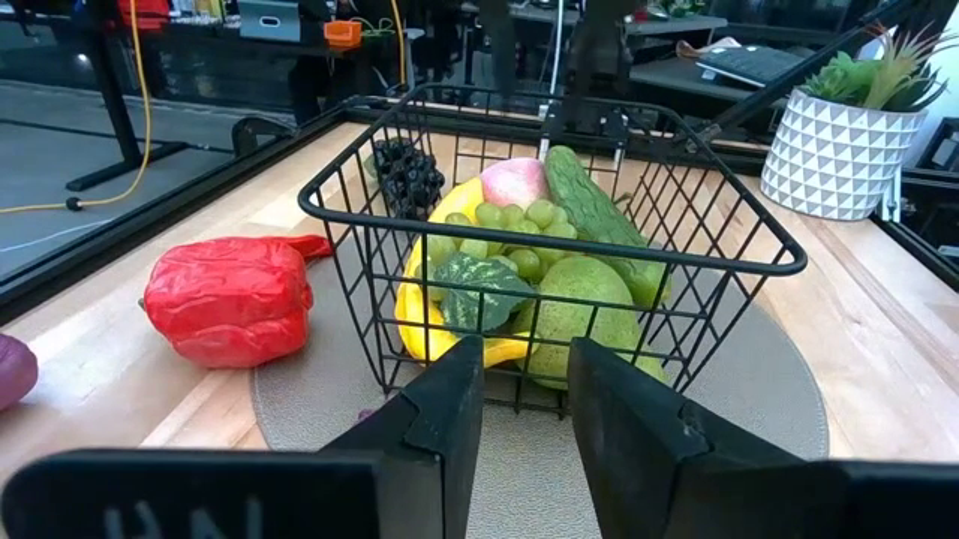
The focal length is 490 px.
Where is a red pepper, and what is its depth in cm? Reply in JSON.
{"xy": [227, 300], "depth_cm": 27.5}
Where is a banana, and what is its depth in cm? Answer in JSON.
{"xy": [411, 306], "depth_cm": 29.0}
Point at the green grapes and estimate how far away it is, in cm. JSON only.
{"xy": [526, 264], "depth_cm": 29.8}
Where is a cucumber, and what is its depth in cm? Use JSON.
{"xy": [591, 210], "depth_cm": 34.2}
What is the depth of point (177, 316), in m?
0.27
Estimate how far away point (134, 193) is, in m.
2.33
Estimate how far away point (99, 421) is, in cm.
26.2
